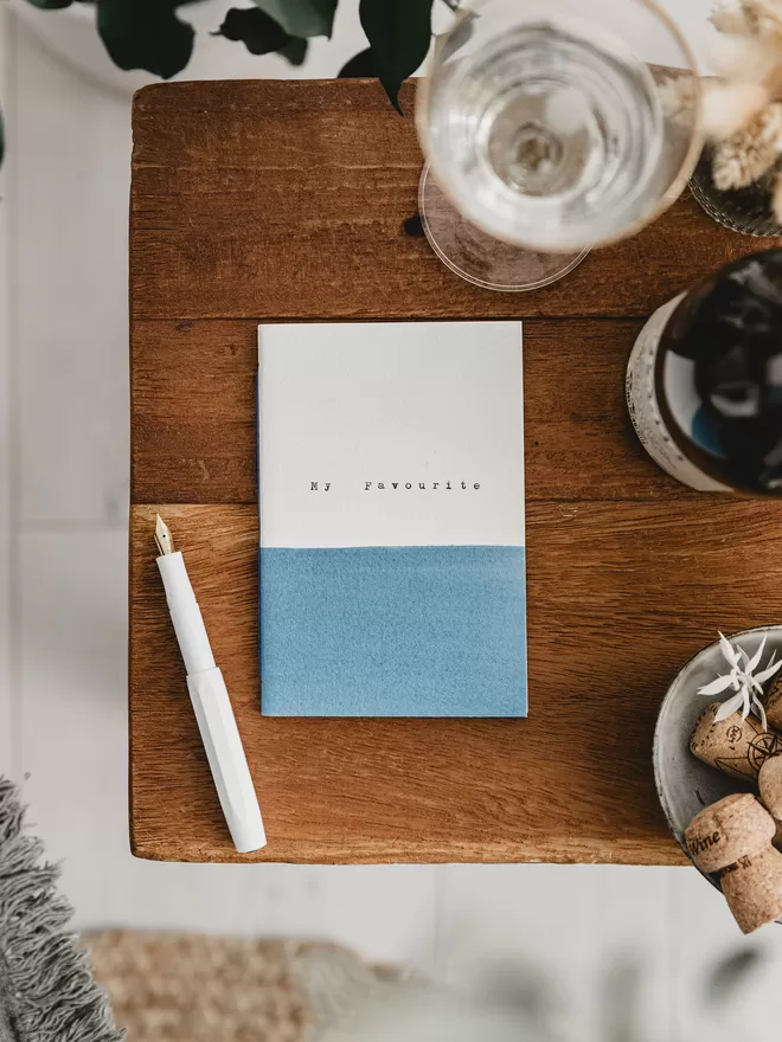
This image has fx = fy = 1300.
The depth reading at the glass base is 19.5 inches.
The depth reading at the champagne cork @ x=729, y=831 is 17.4 inches.
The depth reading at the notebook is 19.7 inches.
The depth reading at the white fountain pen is 19.3 inches.
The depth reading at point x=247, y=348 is 19.8 inches.
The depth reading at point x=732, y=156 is 18.1 inches.
